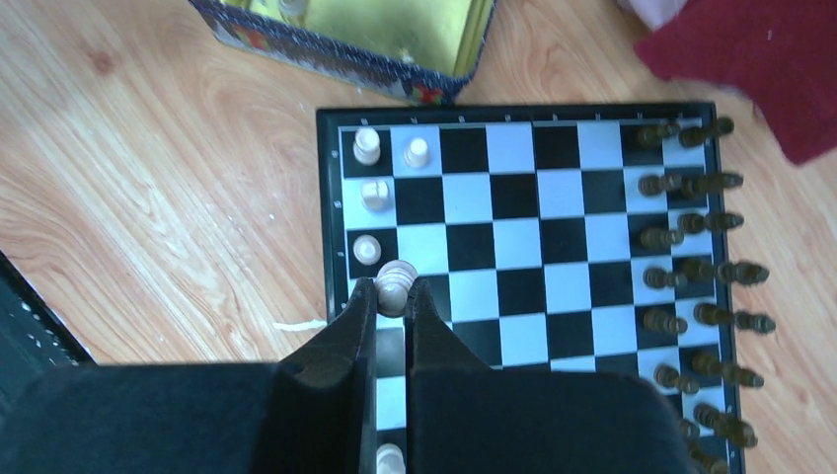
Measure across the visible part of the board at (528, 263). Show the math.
Real size ≈ 28.0 cm
Endpoints: (324, 267), (723, 260)
Size in the image = √((723 - 324)² + (267 - 260)²) = 399 px
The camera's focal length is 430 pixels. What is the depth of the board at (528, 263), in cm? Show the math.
Distance from the camera = focal length × real size / size in the image = 430 × 28.0 / 399 = 30.2 cm
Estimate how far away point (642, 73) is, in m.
0.316
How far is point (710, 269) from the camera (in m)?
0.274
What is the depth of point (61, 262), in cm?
25.9
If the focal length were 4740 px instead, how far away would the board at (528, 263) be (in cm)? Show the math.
Distance from the camera = focal length × real size / size in the image = 4740 × 28.0 / 399 = 332.6 cm
